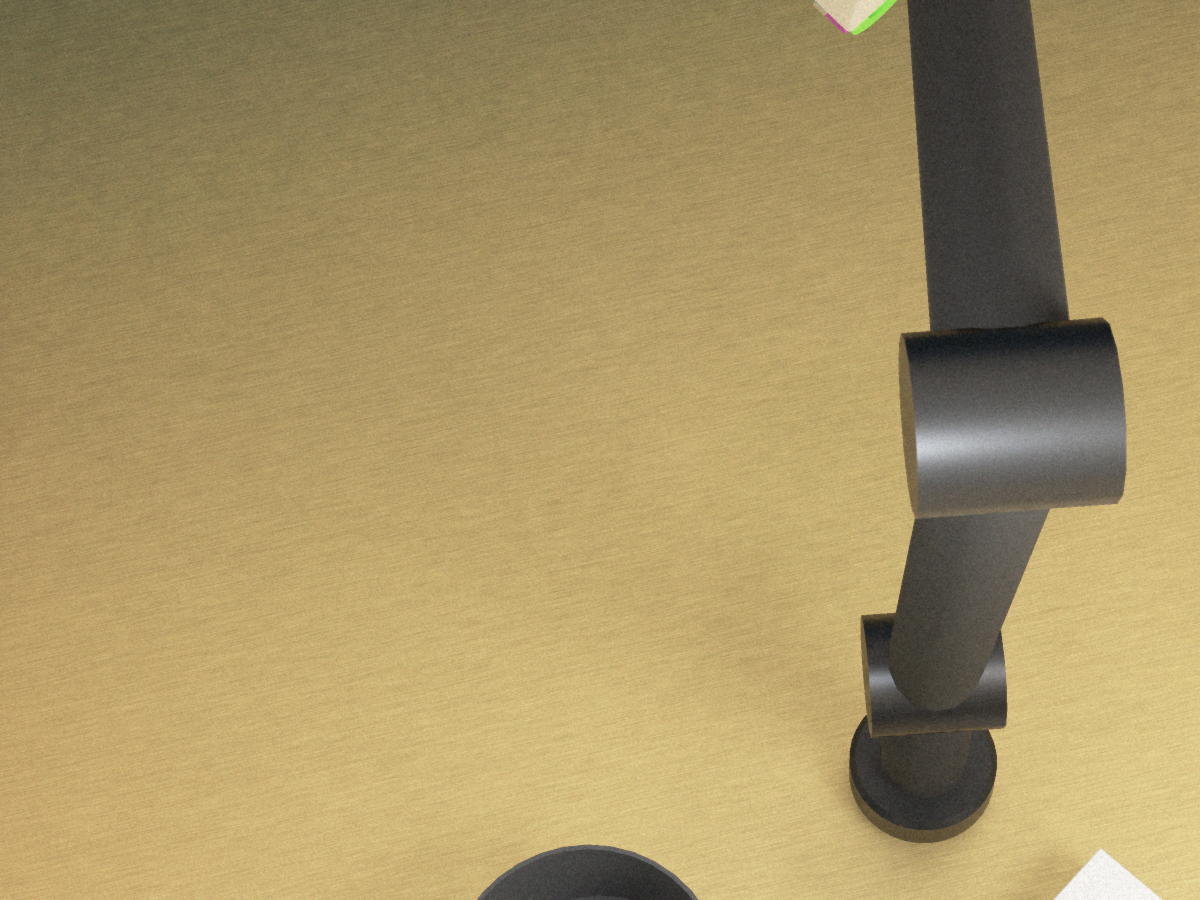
Going by depth from the camera, is the surface at [506, 878] the nearer one relative to the surface at [266, 329]? Reply YES or NO.

YES

Is it the surface at [933, 771] or the surface at [1069, 201] that's farther from the camera? Reply in plain English.

The surface at [1069, 201] is the farther one.

How far away does the surface at [273, 559] sit from the point where this was shot in centimetres? Reply in plain English.

Depth: 172 cm.

How far does the surface at [430, 670] lie from the point of view of this shot in centimetres? Reply in plain English.

I'd estimate 167 cm.

Can you estimate how far the surface at [933, 771] is from the surface at [506, 878] in centimetres? Reply in plain English.

I get 28 cm.

Need depth of the surface at [905, 797] from the camera. Use centimetres. Reply in plain English.

Estimated at 156 cm.

How distant is the surface at [1069, 201] from the surface at [430, 670] in centimetres? Reply in plain English.

Roughly 59 cm.

